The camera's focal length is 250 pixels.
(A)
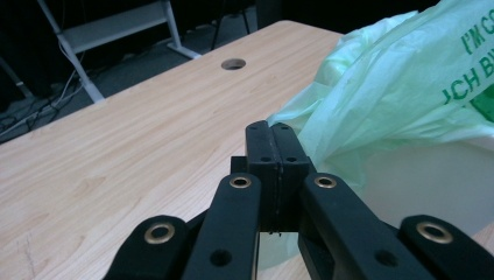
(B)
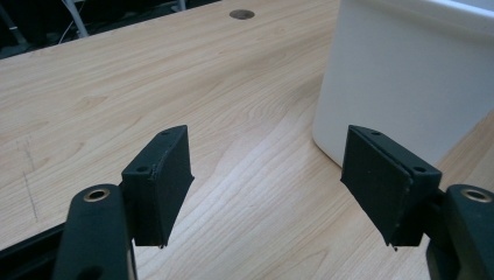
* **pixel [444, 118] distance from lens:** 15.0 cm
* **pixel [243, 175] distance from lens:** 23.7 cm
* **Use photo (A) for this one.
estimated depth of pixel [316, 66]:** 46.9 cm
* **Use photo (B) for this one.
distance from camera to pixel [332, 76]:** 20.0 cm
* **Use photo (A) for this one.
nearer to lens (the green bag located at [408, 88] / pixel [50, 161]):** The green bag located at [408, 88]
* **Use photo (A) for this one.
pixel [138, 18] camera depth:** 183.8 cm
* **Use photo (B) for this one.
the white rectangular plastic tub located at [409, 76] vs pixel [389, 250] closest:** The white rectangular plastic tub located at [409, 76]
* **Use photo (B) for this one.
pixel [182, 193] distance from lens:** 9.5 cm
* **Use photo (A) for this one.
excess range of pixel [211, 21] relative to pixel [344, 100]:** 225.0 cm
